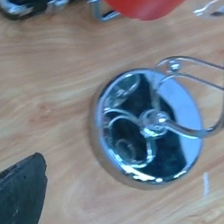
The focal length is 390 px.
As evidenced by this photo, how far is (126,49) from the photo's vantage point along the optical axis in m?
0.499

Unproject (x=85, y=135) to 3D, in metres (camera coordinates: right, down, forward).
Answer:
(-0.028, 0.026, 0.447)

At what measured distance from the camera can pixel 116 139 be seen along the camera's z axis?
0.438 metres

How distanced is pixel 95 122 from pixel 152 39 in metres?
0.153

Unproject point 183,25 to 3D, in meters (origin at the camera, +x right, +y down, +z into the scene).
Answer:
(0.102, -0.122, 0.546)

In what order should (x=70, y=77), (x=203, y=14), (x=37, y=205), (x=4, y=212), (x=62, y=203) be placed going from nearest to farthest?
1. (x=4, y=212)
2. (x=37, y=205)
3. (x=62, y=203)
4. (x=70, y=77)
5. (x=203, y=14)

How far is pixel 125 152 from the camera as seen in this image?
0.437m

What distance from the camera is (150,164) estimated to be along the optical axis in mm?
443

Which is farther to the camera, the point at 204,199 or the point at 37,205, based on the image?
the point at 204,199

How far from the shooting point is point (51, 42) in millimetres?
467

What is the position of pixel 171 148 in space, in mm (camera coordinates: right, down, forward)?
(71, 43, 458)

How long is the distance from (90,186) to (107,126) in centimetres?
6.9

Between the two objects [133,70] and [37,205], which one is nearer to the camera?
[37,205]

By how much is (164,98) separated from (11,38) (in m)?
0.189

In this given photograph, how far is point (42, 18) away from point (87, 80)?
0.295 feet

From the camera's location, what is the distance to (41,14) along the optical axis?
472 mm

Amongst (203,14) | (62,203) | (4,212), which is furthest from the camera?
(203,14)

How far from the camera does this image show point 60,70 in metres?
0.460

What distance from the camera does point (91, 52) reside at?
48.1 cm

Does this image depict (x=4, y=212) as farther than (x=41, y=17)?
No

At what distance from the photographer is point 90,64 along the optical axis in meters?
0.475

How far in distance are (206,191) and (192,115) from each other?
0.098 meters

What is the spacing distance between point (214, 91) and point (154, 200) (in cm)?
17.9
